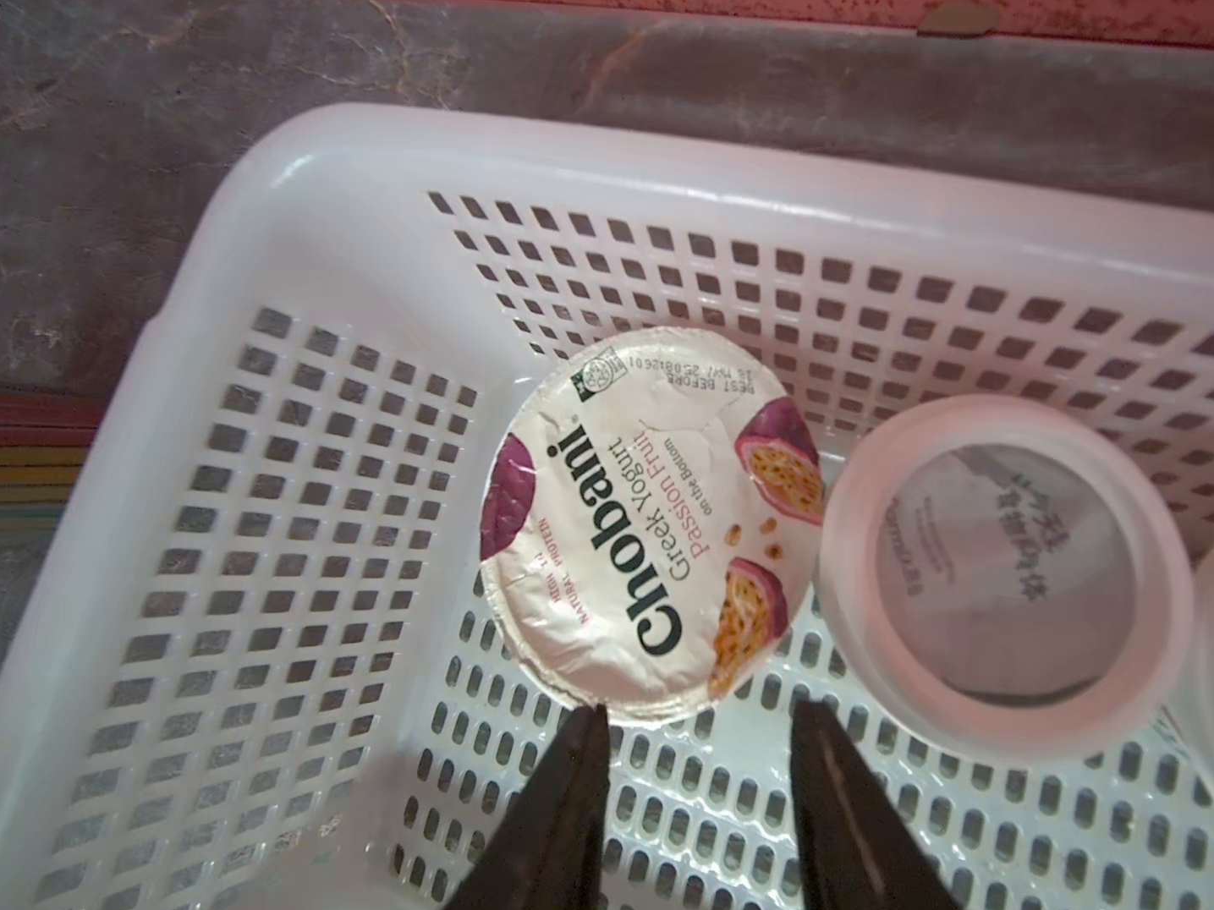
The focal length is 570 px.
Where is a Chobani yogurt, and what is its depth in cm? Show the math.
Position in the image: (653, 507)
Edges: (526, 669), (773, 376)
Apparent size = √((773 - 526)² + (669 - 376)²) = 383 px
Real size ≈ 9.8 cm
Depth = focal length × real size / apparent size = 570 × 9.8 / 383 = 14.6 cm
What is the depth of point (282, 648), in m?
0.17
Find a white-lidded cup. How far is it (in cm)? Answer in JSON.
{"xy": [1002, 554], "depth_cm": 12.3}
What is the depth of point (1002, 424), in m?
0.12
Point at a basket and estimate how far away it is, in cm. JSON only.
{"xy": [264, 698], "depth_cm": 17.1}
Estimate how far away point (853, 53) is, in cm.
23.7
